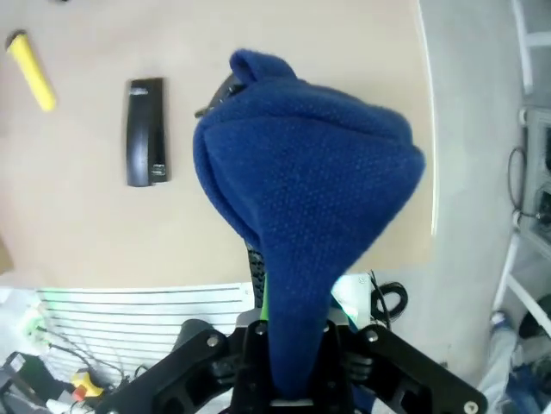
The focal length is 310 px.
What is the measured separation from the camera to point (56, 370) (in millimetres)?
747

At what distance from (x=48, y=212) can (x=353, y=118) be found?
0.477m

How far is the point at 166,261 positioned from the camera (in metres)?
0.394

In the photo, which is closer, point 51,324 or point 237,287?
point 237,287

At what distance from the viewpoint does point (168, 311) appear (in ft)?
1.974

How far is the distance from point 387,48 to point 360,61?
1.38 inches

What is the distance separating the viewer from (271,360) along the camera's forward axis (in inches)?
3.41

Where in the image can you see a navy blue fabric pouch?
[300,195]

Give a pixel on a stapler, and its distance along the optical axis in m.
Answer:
(145, 132), 0.289 m

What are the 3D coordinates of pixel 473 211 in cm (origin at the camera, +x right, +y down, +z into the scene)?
(84.3, -0.5, 114.5)

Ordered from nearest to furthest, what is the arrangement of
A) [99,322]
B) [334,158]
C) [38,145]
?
1. [334,158]
2. [38,145]
3. [99,322]

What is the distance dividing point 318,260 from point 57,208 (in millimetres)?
450

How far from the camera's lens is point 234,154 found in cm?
7.7

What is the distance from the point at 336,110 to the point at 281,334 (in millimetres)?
62

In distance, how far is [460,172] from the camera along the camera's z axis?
3.574 ft

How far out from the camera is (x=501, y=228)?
1.161 m

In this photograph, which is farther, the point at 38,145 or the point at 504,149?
the point at 504,149

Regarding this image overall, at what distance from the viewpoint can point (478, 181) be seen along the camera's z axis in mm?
1096

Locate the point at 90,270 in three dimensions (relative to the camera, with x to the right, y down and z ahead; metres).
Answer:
(-0.286, 0.089, 0.413)
